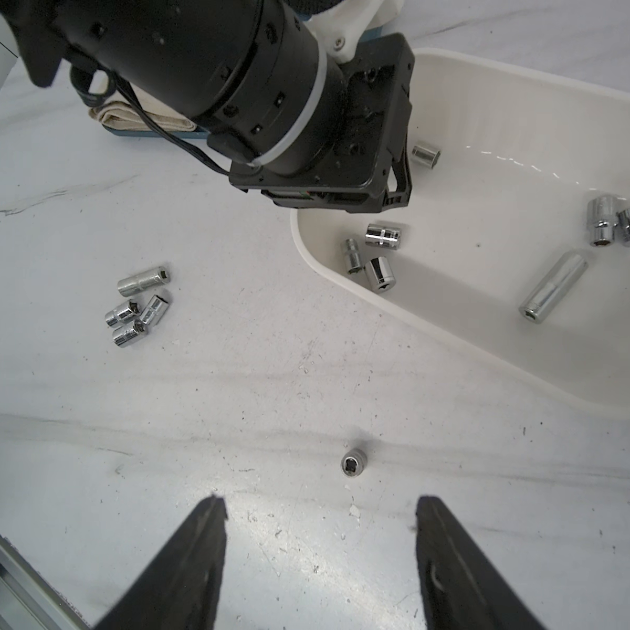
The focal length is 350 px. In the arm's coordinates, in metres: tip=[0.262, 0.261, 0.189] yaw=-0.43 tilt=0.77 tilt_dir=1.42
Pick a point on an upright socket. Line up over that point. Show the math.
Upright socket: at (355, 463)
Spot straight below the gripper: (384, 455)
Offset right in the image ≈ -0.018 m
Offset up in the image ≈ -0.003 m
Image right, in the arm's axes = (cos(yaw), sin(yaw)) = (cos(-0.43), sin(-0.43)) = (0.909, -0.417)
Image up, in the arm's axes = (-sin(yaw), cos(yaw)) = (0.417, 0.909)
Move = offset right × image right + offset up × image up = -0.018 × (0.909, -0.417) + (-0.003) × (0.417, 0.909) = (-0.018, 0.005) m
Target = tip + move = (0.262, 0.261) + (-0.018, 0.005) = (0.244, 0.266) m
Length of the move = √((-0.018)² + 0.005²) = 0.019 m
Lined up before the move (within 0.02 m)? 0.019 < 0.02, so yes
